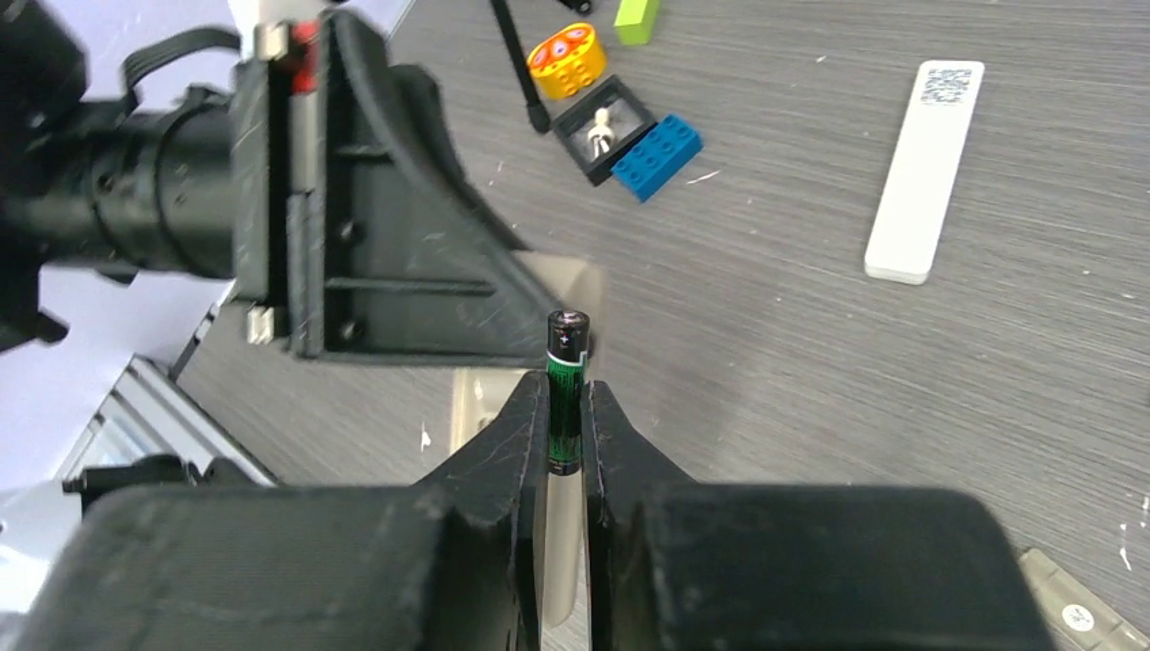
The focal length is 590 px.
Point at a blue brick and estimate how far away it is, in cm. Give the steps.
Location: (669, 145)
Edge pixels: (626, 186), (690, 127)
Span in pixels = √((690 - 626)² + (186 - 127)²) = 87 px
Physical span ≈ 6.5 cm
Depth = focal length · physical span / span in pixels = 590 · 6.5 / 87 = 44.1 cm
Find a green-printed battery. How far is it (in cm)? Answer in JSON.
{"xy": [568, 324], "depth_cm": 13.5}
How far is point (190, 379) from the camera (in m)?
0.598
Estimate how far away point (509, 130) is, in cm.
53.7
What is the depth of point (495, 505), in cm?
7.2
